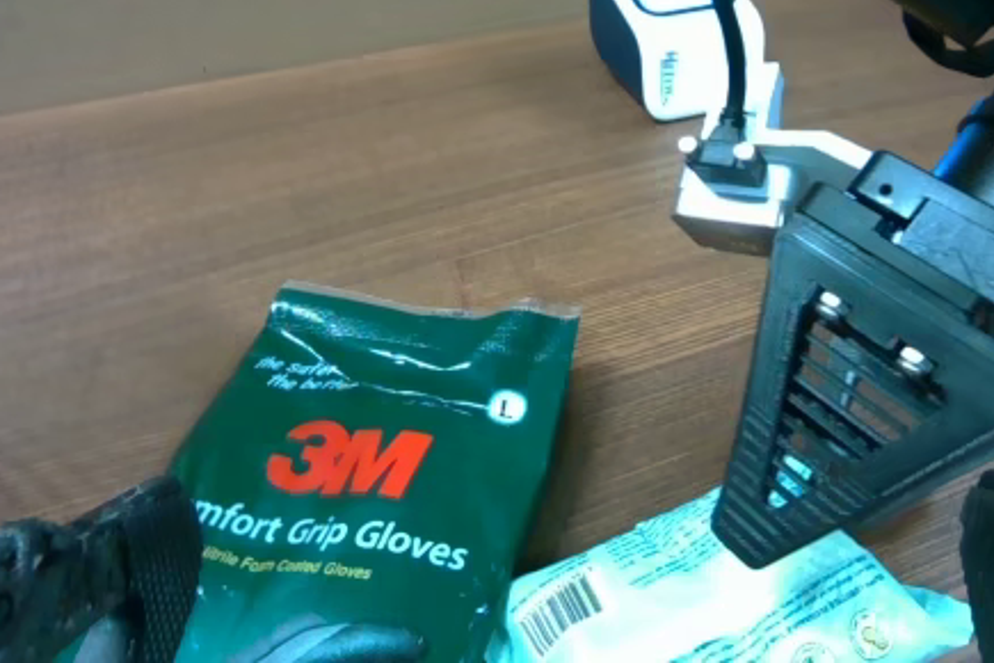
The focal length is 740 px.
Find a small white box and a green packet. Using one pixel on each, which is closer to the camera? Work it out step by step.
Small white box: at (652, 12), depth: about 46.4 cm
Green packet: at (362, 460), depth: about 26.0 cm
Comparison: 26.0 < 46.4
Answer: green packet
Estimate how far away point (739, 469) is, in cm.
17.9
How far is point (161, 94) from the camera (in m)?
0.533
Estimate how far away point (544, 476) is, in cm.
25.5
